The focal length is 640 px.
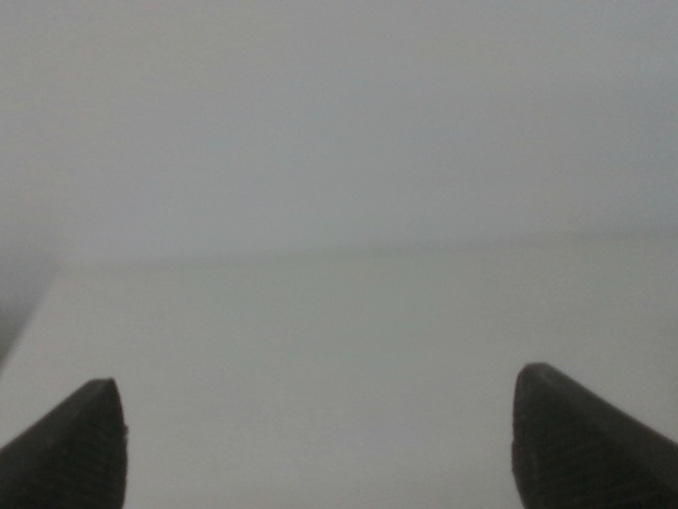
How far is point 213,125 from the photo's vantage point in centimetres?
60.4

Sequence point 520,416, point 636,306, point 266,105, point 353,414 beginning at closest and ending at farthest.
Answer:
point 520,416, point 353,414, point 636,306, point 266,105

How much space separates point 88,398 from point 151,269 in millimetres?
569

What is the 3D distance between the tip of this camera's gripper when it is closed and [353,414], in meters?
0.330

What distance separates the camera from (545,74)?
0.617m

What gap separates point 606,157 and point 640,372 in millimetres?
266

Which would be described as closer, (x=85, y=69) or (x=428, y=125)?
(x=85, y=69)

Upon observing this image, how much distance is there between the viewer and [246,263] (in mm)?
660

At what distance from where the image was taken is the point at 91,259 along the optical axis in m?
0.651

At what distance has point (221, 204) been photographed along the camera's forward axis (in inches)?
25.17

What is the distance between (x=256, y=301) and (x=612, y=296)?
31.7 cm

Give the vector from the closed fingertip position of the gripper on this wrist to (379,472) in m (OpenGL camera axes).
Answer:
(0.026, -0.103, -0.271)

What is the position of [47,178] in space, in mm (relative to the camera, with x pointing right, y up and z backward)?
(-282, 73, -609)

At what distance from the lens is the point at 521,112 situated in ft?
2.071

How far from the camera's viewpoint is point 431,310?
56.5cm

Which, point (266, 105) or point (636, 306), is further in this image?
point (266, 105)

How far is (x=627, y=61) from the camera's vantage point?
0.620m

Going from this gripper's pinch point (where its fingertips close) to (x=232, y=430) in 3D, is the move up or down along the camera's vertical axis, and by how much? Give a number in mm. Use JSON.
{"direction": "down", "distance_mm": 89}

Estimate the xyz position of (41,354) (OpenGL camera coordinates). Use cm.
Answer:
(-24.3, -8.1, -51.4)

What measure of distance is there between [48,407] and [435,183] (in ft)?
1.346

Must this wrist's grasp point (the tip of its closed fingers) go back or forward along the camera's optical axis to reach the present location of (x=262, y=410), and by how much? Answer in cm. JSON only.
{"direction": "forward", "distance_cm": 32.7}

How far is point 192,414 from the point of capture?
442mm

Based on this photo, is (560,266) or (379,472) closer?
(379,472)

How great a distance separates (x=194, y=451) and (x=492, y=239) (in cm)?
40.5

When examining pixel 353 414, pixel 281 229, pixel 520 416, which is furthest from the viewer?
pixel 281 229

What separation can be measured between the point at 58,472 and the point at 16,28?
569mm

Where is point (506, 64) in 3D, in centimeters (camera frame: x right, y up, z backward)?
(15.6, 17.8, -60.9)
